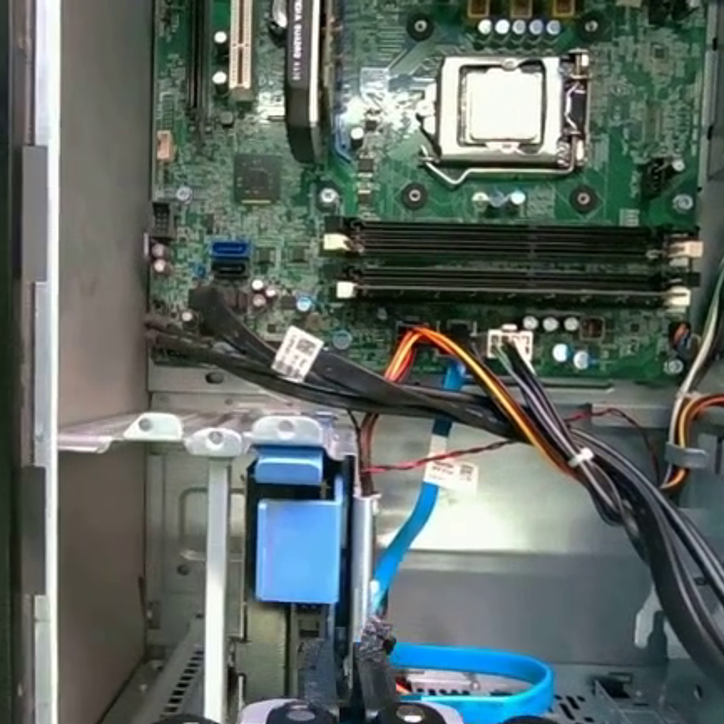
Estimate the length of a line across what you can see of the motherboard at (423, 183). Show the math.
True size ≈ 24.3 cm
Endpoints: (154, 176), (697, 192)
Size in pixels = √((697 - 154)² + (192 - 176)²) = 543 px
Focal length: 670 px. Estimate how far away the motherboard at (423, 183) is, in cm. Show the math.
Depth = focal length · true size / size in pixels = 670 · 24.3 / 543 = 30.0 cm
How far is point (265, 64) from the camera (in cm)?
29.5
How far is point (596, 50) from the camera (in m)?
0.289
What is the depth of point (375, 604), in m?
0.262
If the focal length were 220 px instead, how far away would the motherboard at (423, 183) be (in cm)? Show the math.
Depth = focal length · true size / size in pixels = 220 · 24.3 / 543 = 9.8 cm
